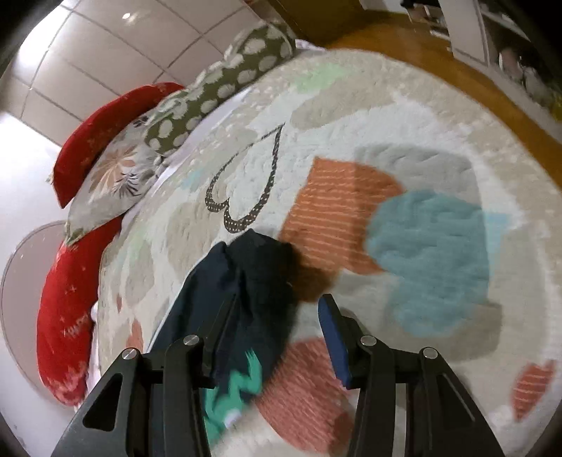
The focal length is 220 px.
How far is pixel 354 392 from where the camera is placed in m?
0.10

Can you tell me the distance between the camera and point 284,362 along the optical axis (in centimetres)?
13.4

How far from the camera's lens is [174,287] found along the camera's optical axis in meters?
0.24

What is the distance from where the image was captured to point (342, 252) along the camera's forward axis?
0.14 m

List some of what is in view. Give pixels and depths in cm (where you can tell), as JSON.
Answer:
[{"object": "dotted pillow", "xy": [218, 88], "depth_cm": 34.3}, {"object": "floral pillow", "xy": [112, 176], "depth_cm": 44.2}, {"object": "wooden floor", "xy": [439, 63]}]

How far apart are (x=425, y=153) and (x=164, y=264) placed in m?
0.32

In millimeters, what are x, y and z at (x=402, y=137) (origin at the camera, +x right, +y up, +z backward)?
(94, 79, -129)

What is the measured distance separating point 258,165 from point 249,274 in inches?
4.84

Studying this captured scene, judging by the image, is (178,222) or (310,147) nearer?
(310,147)

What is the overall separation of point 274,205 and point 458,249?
0.481 feet

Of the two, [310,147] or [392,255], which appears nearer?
[392,255]

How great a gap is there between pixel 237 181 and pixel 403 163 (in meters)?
0.17

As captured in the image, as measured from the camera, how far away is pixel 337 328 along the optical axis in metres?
0.09

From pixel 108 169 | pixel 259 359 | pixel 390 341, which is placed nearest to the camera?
pixel 390 341

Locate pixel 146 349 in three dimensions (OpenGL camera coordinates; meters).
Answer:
(-0.193, -0.158, -0.246)

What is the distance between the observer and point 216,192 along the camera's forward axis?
24.8 centimetres

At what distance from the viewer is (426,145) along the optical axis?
11.6 cm

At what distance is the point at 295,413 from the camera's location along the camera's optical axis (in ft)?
0.38
